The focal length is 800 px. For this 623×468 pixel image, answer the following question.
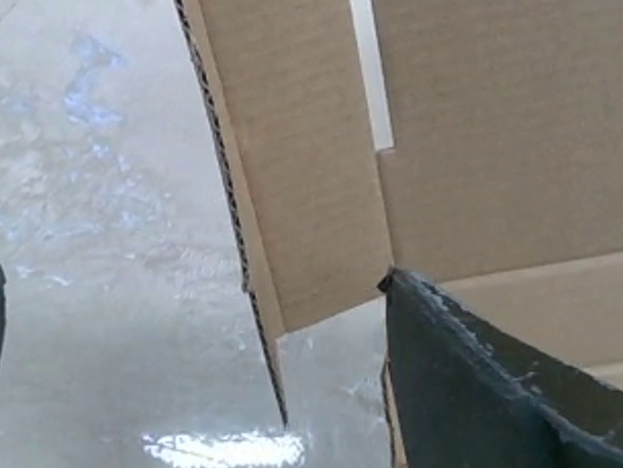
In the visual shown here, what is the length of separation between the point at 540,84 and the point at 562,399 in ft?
0.370

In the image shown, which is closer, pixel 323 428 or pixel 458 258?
pixel 458 258

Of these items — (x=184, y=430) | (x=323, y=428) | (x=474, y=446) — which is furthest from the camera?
(x=323, y=428)

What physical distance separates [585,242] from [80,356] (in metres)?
0.238

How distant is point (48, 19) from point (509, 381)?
384 millimetres

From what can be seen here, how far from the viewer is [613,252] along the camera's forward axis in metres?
0.207

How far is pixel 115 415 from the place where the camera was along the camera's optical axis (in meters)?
0.359

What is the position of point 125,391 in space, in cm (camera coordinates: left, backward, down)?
(8.5, -36.6, 7.1)

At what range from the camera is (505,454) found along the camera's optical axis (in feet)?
0.295

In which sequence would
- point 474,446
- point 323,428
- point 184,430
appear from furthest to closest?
1. point 323,428
2. point 184,430
3. point 474,446

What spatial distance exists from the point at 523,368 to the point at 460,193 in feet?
0.331

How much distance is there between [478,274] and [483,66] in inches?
2.11

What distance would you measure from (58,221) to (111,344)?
0.211 ft

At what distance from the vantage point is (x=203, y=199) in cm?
42.3

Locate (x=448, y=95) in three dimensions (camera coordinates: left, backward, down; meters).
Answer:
(-0.031, -0.186, -0.032)

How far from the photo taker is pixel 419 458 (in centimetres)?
12.7

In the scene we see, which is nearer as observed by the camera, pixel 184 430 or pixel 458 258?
pixel 458 258

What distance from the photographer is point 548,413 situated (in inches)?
3.36

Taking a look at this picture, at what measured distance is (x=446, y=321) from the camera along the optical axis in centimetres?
11.6

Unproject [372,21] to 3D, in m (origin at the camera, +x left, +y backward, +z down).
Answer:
(-0.013, -0.175, -0.047)

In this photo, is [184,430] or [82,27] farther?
[82,27]

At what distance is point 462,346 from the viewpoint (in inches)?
4.21

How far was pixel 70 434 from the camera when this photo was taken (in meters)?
0.346
